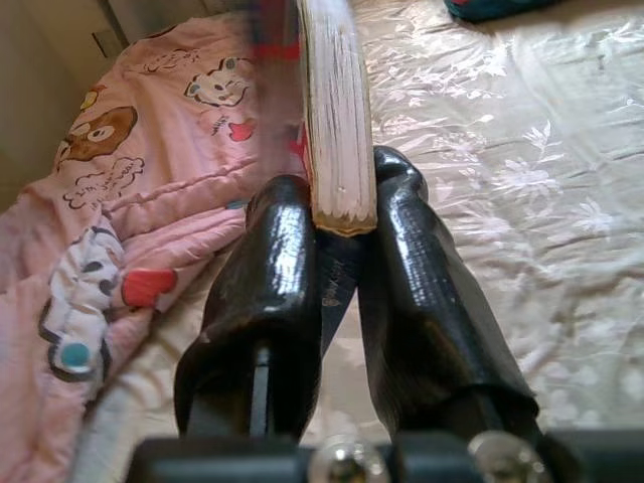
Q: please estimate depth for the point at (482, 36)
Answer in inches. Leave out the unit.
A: 34.0
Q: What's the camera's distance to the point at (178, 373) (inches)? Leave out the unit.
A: 2.9
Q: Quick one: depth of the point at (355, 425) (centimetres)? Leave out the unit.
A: 38.8
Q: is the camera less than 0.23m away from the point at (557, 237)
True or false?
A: false
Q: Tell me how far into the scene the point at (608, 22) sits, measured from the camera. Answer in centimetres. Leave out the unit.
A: 79.9
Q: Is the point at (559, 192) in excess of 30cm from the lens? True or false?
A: true
